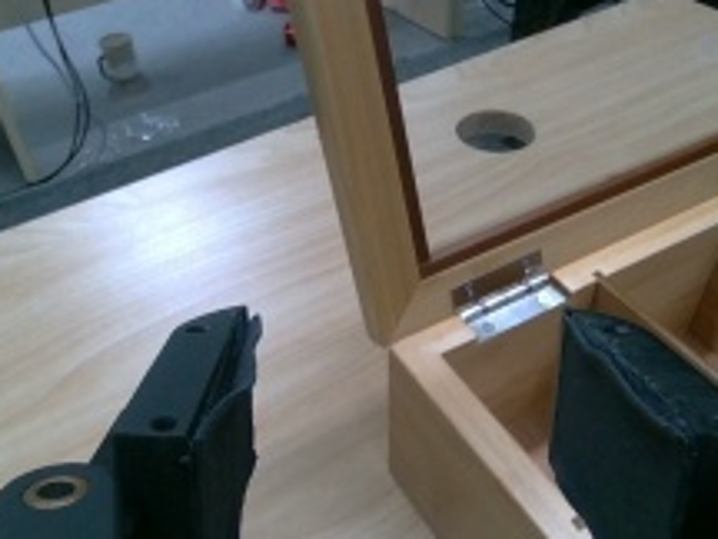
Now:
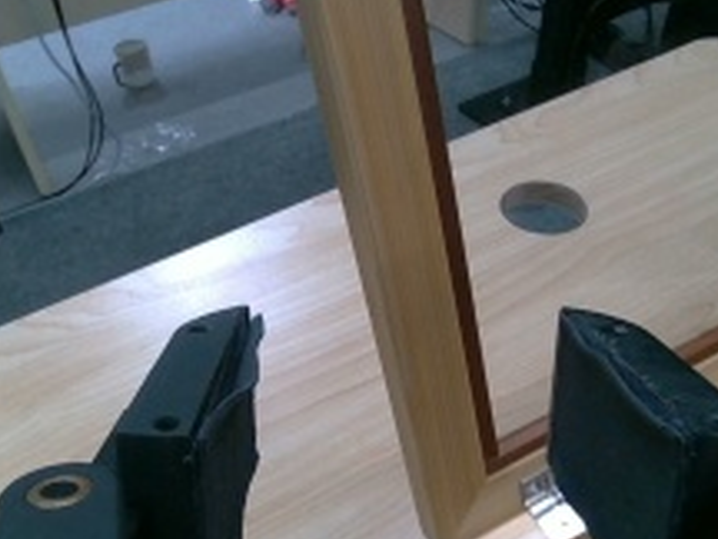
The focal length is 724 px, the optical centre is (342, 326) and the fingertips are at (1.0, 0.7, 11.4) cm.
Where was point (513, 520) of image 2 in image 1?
[446, 321]
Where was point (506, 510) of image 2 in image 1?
[440, 313]
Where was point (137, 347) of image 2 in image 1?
[121, 248]
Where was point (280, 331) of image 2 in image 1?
[254, 231]
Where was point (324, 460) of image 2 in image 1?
[292, 330]
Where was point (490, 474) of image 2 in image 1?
[423, 277]
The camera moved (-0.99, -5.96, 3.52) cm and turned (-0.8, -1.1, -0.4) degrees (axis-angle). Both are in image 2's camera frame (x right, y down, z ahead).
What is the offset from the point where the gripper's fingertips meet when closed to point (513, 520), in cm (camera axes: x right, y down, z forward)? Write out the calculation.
Same point in image 1: (446, 321)
Lens distortion: small
Without the rotation = (446, 321) rotated by (0.8, 1.1, 0.4) degrees = (460, 312)
Parallax in y = 312 - 520 = -208 px
Pixels from centre = 312 - 326 = -14 px
Depth = (focal length · move down - pixels from centre · move ahead) / parallax = (724 · (-5.96) - (-14) · 3.52) / (-208) = (-4315.04 - (-49.28)) / (-208) = -4265.76 / (-208) = 20.5 cm
Right of the camera = (x - centre x) · depth / focal length = (513 - 342) · 20.5 / 724 = 4.8 cm
Down from the camera = (y - centre y) · depth / focal length = (520 - 326) · 20.5 / 724 = 5.5 cm
From the fingertips = (right, down, depth) - fingertips = (4.8, 5.5, 20.5) - (1.0, 0.7, 11.4) = (3.8, 4.8, 9.1) cm
Between the fingers? no
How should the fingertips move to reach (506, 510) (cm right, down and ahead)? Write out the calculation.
Same point in image 1: (440, 313)
Lens distortion: small
Without the rotation = (440, 313) rotated by (0.8, 1.1, 0.4) degrees = (454, 304)
Parallax in y = 304 - 510 = -206 px
Pixels from centre = 304 - 326 = -22 px
Depth = (focal length · move down - pixels from centre · move ahead) / parallax = (724 · (-5.96) - (-22) · 3.52) / (-206) = (-4315.04 - (-77.44)) / (-206) = -4237.6 / (-206) = 20.6 cm
Right of the camera = (x - centre x) · depth / focal length = (506 - 342) · 20.6 / 724 = 4.7 cm
Down from the camera = (y - centre y) · depth / focal length = (510 - 326) · 20.6 / 724 = 5.2 cm
From the fingertips = (right, down, depth) - fingertips = (4.7, 5.2, 20.6) - (1.0, 0.7, 11.4) = (3.7, 4.5, 9.2) cm
Between the fingers? no
